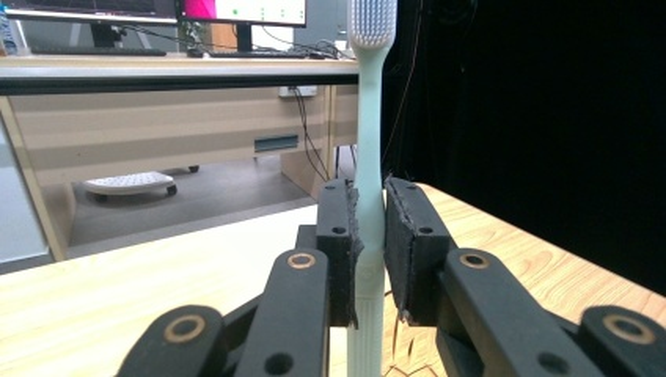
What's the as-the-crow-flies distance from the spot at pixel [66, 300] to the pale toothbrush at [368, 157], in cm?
It comes to 34.3 cm.

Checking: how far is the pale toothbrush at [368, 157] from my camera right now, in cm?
Around 10.1 cm.

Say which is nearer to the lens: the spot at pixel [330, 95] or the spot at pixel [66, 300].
The nearer one is the spot at pixel [66, 300].

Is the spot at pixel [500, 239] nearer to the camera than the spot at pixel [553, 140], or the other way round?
The spot at pixel [500, 239] is closest.

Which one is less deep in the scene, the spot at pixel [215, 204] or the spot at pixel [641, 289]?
It's the spot at pixel [641, 289].

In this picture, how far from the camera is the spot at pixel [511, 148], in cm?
Its depth is about 122.2 cm.

